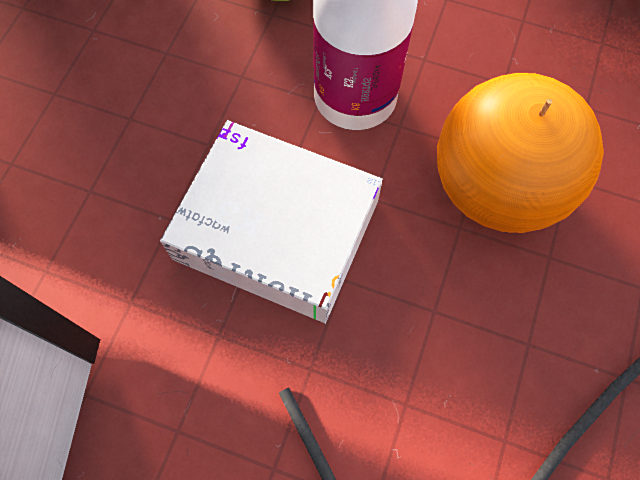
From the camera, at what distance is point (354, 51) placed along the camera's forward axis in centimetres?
29.1

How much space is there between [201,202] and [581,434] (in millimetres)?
214

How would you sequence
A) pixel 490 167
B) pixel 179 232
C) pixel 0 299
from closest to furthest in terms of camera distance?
pixel 0 299, pixel 490 167, pixel 179 232

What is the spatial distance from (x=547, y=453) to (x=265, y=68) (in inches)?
10.28

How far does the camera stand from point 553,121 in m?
0.274

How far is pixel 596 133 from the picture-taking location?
0.930 ft

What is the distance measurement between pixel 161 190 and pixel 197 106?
57 mm

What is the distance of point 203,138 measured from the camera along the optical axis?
13.92 inches

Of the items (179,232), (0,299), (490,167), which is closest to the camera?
(0,299)

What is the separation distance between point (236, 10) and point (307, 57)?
0.188 ft

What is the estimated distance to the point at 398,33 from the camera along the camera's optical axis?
28.6 centimetres

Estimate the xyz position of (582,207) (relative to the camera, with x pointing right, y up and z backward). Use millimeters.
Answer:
(145, 18, -339)

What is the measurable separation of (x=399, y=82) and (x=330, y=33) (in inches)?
2.44

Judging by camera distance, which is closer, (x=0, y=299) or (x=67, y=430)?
(x=0, y=299)

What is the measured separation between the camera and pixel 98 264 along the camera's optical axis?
0.326m

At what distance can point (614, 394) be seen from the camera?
297 mm

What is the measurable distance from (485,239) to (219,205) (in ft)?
0.468

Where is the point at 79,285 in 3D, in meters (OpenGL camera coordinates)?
(-0.126, -0.024, -0.322)

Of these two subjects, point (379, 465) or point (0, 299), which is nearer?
point (0, 299)

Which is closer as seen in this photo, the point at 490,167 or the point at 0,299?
the point at 0,299

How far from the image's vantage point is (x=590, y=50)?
0.377 m

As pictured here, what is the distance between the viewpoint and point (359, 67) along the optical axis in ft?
0.990

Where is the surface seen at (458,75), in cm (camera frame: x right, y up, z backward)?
(8.3, 9.9, -37.0)
